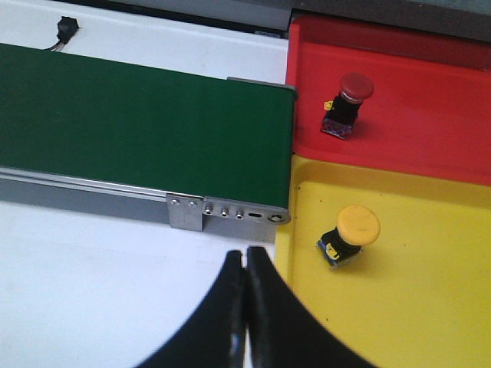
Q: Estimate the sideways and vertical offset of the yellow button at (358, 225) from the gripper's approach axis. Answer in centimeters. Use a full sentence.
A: In gripper coordinates, pointing the fingers straight at the yellow button at (358, 225) calls for a shift of 9.6 cm right and 8.5 cm down.
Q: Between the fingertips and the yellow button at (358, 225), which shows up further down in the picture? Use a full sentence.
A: The fingertips are further down in the picture.
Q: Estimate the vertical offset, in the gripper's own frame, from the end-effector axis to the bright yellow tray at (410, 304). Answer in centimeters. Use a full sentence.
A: The gripper's vertical error to the bright yellow tray at (410, 304), expressed in its own frame, is 17.7 cm down.
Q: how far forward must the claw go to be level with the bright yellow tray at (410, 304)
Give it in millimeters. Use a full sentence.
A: The remaining forward travel before the fingers are even with the bright yellow tray at (410, 304) is 205 mm.
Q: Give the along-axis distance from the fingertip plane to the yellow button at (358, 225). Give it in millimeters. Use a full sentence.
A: Along the gripper's pointing direction, the yellow button at (358, 225) lies ahead of the fingertips by 195 mm.
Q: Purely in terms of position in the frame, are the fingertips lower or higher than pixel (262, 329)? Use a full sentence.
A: The fingertips are higher in the frame.
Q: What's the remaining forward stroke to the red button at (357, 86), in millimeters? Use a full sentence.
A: In the gripper's forward direction, the gap from the tips to the red button at (357, 86) measures 325 mm.
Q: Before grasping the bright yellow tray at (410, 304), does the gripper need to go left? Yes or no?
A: no
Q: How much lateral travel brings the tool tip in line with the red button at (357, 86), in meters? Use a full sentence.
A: In the left-right direction, the red button at (357, 86) is displaced from the claw by 0.119 m right.
